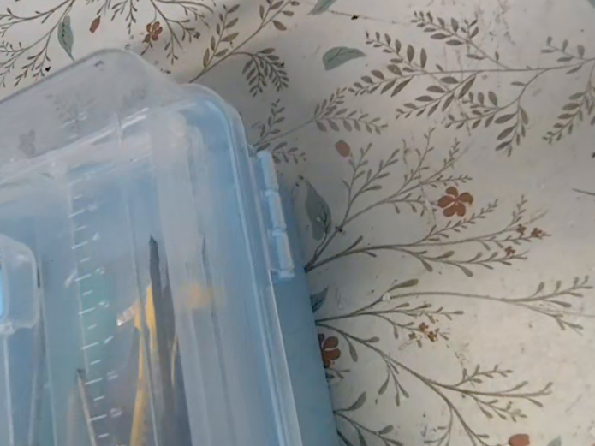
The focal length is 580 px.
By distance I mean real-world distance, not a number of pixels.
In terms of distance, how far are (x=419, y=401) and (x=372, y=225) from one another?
0.081 meters

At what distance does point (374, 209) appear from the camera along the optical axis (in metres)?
0.284

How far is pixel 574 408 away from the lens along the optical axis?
22.7 centimetres

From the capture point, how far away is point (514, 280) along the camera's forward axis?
0.820ft

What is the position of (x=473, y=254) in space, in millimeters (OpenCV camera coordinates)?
(80, 14, 259)

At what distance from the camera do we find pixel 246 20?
34.3cm

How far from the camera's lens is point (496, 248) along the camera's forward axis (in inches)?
10.09

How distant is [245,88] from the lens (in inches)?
13.05

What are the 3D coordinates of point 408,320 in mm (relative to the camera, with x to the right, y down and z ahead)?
(52, 43, 263)

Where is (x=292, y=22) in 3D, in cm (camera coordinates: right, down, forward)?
(-0.2, -10.2, 33.1)

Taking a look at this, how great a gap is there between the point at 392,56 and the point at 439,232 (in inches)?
3.60

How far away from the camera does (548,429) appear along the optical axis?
22.9 cm

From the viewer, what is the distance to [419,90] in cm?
29.1

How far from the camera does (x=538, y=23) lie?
0.905 feet
